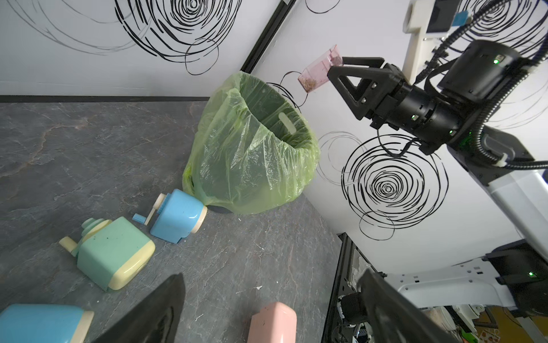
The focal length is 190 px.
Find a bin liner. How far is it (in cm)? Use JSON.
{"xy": [252, 166], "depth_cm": 29.3}
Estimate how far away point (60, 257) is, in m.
0.254
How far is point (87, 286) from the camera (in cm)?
25.6
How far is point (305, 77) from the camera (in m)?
0.329
